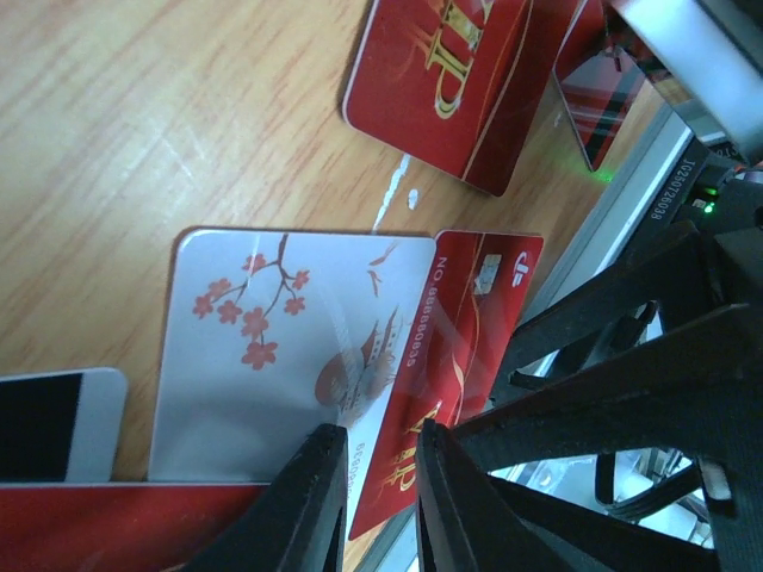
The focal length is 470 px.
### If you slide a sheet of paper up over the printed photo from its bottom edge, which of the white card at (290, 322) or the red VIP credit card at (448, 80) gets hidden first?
the white card

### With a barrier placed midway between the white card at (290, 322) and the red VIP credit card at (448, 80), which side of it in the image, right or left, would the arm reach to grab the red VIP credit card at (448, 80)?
right

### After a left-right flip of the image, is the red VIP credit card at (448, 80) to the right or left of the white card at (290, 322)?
left

